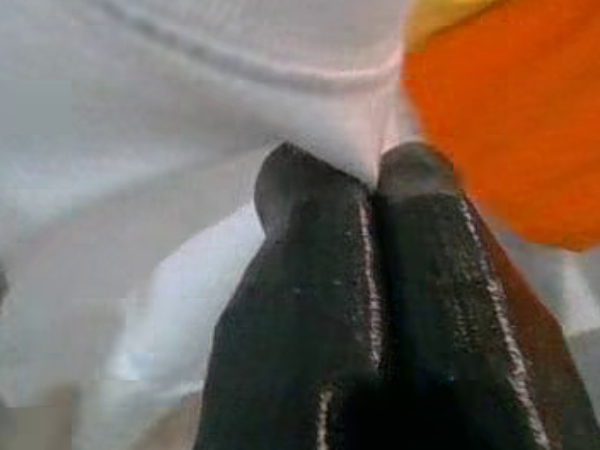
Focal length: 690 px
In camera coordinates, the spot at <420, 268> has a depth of 6 cm.
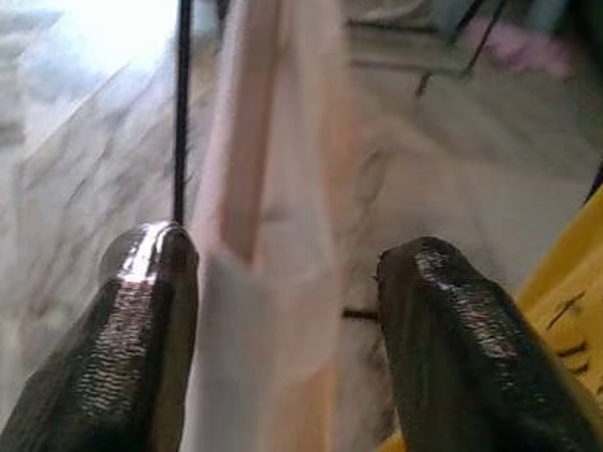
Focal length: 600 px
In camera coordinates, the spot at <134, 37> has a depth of 130 cm.
